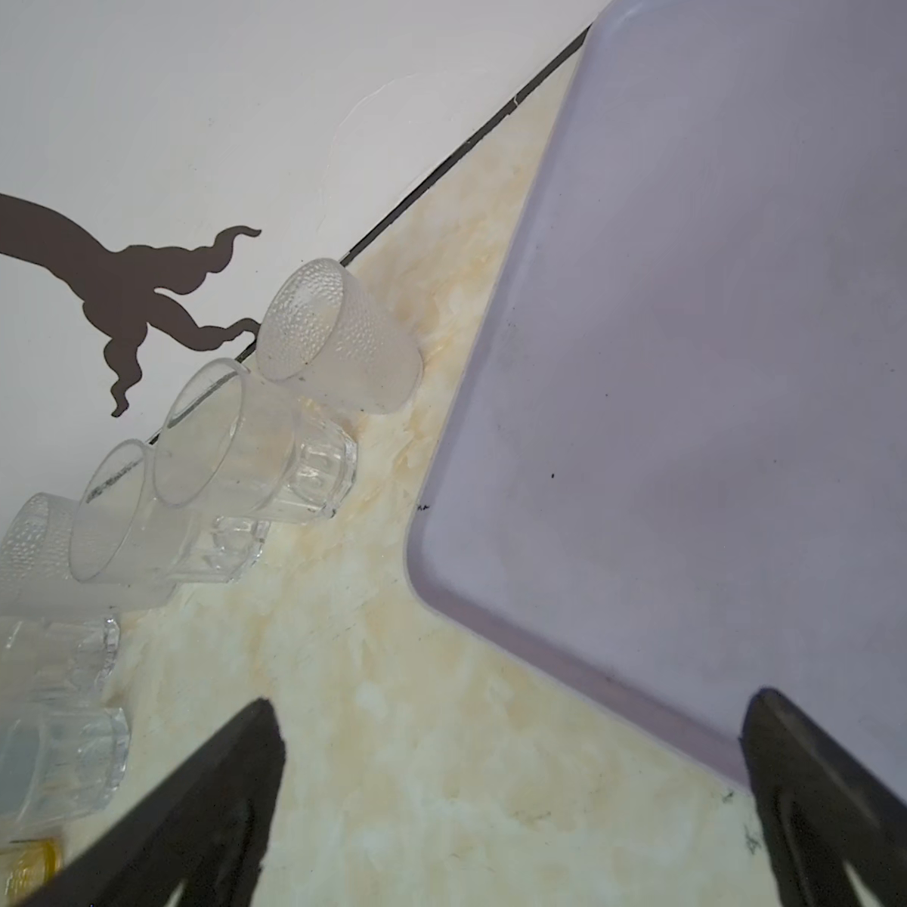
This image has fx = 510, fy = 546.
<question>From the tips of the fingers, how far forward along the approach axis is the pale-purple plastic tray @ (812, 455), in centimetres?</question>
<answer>11.1 centimetres.</answer>
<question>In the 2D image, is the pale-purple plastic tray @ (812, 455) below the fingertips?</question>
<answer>No.</answer>
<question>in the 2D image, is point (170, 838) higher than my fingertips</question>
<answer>No.</answer>
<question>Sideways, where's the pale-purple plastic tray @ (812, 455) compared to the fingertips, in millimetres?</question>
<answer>Right 120 millimetres.</answer>
